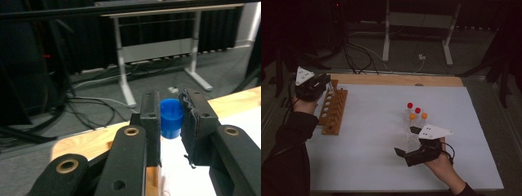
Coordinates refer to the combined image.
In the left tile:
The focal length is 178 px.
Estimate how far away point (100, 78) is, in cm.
191.4
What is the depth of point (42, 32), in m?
1.169
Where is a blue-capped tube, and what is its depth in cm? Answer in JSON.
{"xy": [171, 119], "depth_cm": 9.1}
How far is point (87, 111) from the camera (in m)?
1.451
